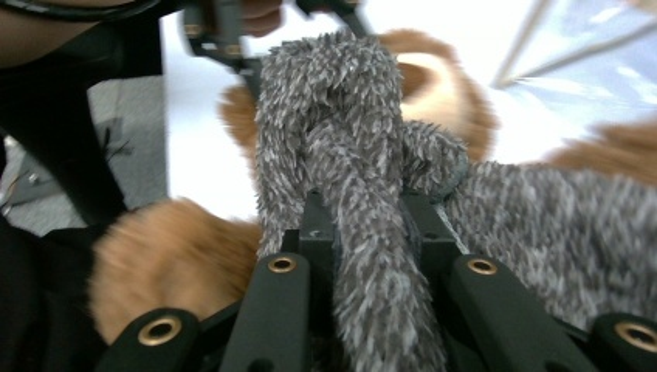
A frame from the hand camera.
The offset in depth of the spot at pixel (634, 75) relative to the grey garment at (333, 117) is 19.9 centimetres.
The camera is separated from the spot at pixel (39, 216) by 110.2 centimetres.
Measured from the camera, the spot at pixel (333, 219) is 8.2 centimetres away.
In this photo, of the spot at pixel (172, 72) and the spot at pixel (293, 160), the more distant one is the spot at pixel (172, 72).
From the lens, the spot at pixel (81, 213) is about 48.9 centimetres away.
From the lens, the spot at pixel (147, 106) is about 142.6 centimetres away.
